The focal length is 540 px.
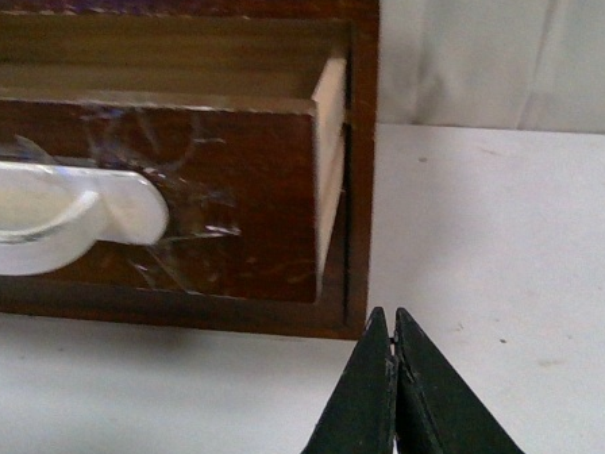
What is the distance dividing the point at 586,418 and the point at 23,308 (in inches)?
14.22

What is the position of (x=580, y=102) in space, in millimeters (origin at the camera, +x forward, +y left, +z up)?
(565, -304, 137)

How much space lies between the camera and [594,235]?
0.443m

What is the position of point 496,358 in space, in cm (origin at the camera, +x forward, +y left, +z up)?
(33.8, -12.3, -8.3)

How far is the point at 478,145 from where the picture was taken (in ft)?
1.906

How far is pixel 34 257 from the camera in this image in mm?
170

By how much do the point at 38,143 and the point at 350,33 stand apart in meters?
0.143

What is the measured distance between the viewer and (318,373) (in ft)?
1.081

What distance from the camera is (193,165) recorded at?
0.182m

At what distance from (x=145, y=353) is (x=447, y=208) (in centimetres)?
28.5

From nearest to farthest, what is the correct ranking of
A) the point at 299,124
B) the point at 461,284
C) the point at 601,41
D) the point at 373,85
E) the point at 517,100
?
the point at 299,124 < the point at 373,85 < the point at 461,284 < the point at 601,41 < the point at 517,100

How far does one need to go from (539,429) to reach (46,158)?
0.279 m

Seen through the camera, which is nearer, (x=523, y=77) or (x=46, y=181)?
(x=46, y=181)

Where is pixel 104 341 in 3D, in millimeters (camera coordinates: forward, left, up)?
(357, 127, -73)

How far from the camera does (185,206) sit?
0.191m

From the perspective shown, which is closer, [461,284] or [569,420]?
[569,420]

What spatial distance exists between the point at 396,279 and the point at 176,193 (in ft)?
0.821

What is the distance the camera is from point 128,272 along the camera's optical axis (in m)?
0.214

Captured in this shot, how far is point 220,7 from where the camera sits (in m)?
0.241

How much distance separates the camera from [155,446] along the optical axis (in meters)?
0.294

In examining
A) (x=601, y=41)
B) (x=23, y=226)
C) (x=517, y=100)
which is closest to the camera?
(x=23, y=226)

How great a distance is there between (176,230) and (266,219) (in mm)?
34

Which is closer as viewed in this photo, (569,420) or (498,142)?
(569,420)
